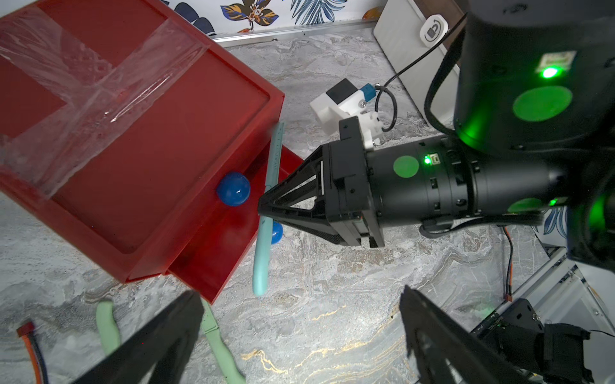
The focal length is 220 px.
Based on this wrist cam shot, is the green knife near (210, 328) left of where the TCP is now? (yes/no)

Yes.

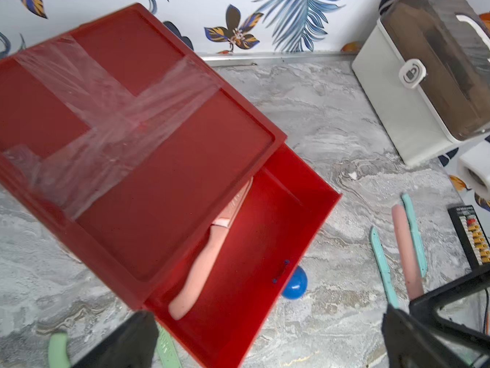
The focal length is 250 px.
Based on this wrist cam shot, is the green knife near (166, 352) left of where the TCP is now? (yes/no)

Yes.

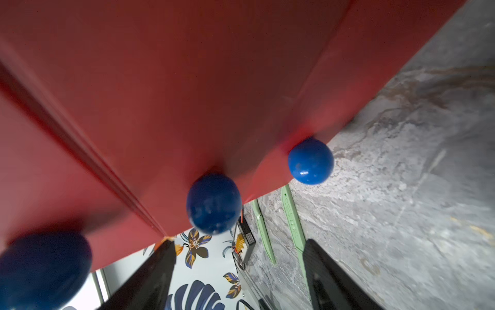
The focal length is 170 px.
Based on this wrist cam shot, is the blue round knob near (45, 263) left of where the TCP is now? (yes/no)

Yes.

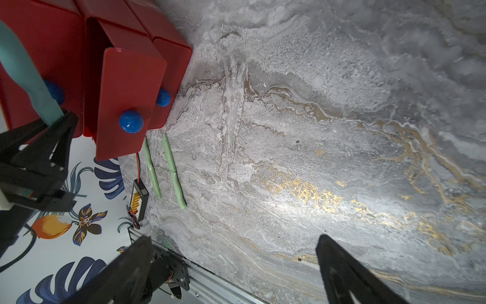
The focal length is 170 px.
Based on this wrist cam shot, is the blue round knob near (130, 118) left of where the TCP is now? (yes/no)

Yes.

